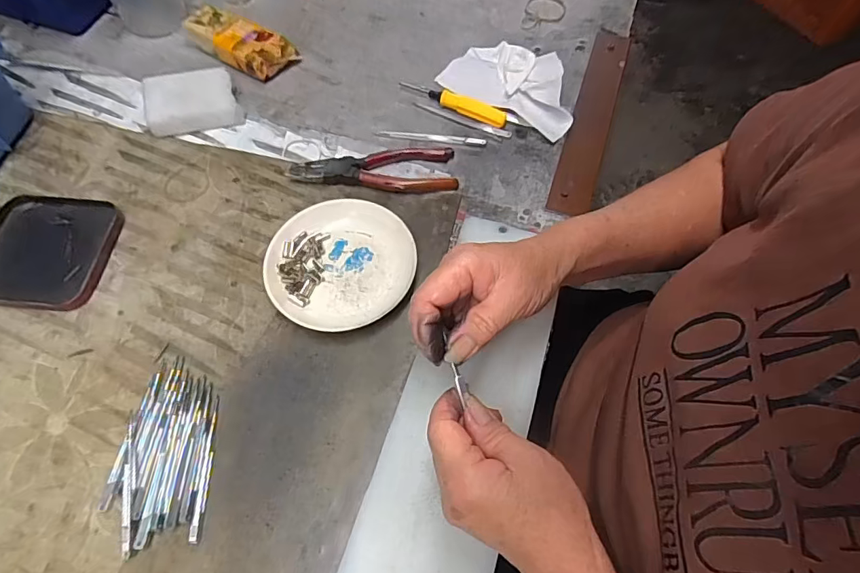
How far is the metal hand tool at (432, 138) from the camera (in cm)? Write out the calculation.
Edge pixels: (377, 134), (487, 143)
Physical size parallel to the image plane: about 10.9 cm
Apparent size = sqrt((487 - 377)^2 + (143 - 134)^2) = 110 px
Focal length: about 470 px
Depth = focal length * physical size / apparent size = 470 * 10.9 / 110 = 46.6 cm
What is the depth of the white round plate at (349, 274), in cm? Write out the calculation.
Edge pixels: (262, 266), (417, 266)
Physical size parallel to the image plane: about 12.9 cm
Apparent size = 417 - 262 = 155 px
Depth = focal length * physical size / apparent size = 470 * 12.9 / 155 = 39.1 cm
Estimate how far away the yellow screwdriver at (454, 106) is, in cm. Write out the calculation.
Edge pixels: (402, 83), (507, 123)
Physical size parallel to the image plane: about 11.5 cm
Apparent size = sqrt((507 - 402)^2 + (123 - 83)^2) = 112 px
Depth = focal length * physical size / apparent size = 470 * 11.5 / 112 = 48.3 cm
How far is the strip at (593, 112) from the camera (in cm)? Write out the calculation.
Edge pixels: (617, 34), (564, 217)
Physical size parallel to the image plane: about 19.3 cm
Apparent size = sqrt((617 - 564)^2 + (217 - 34)^2) = 191 px
Depth = focal length * physical size / apparent size = 470 * 19.3 / 191 = 47.5 cm
